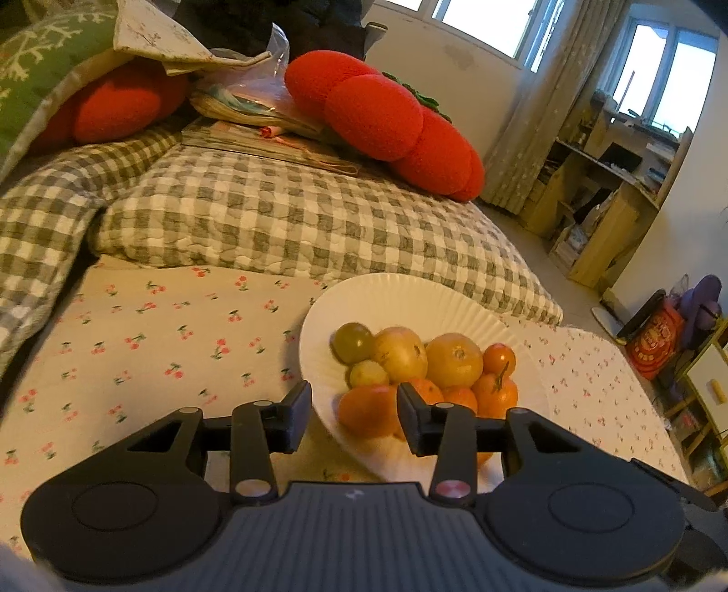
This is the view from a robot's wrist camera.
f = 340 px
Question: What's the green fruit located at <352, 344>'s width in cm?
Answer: Around 2.8cm.

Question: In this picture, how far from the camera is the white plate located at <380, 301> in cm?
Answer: Around 29.2cm.

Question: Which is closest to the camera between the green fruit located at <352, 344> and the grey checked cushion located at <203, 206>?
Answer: The green fruit.

